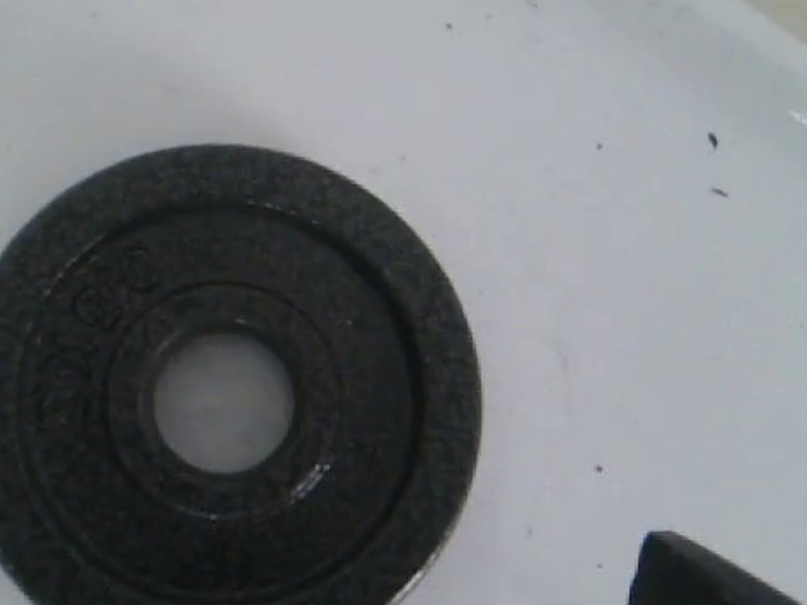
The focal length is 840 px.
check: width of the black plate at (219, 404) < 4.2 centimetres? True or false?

False

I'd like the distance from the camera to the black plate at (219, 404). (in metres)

0.153 metres

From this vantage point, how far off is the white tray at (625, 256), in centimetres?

16.8 centimetres

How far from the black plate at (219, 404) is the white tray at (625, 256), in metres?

0.086 metres

